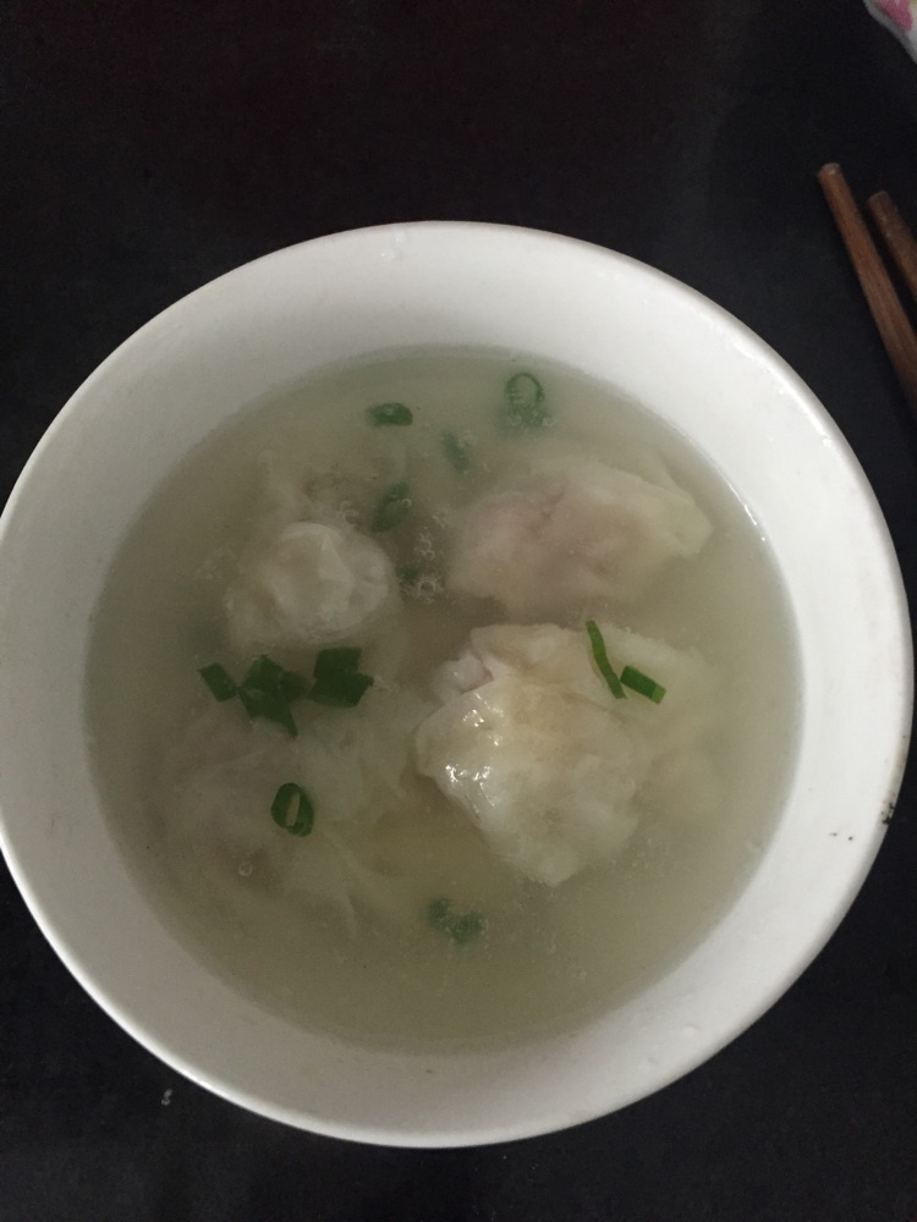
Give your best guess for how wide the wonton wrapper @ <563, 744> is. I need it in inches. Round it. Close to 2 in.
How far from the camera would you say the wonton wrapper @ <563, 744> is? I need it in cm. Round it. 24 cm.
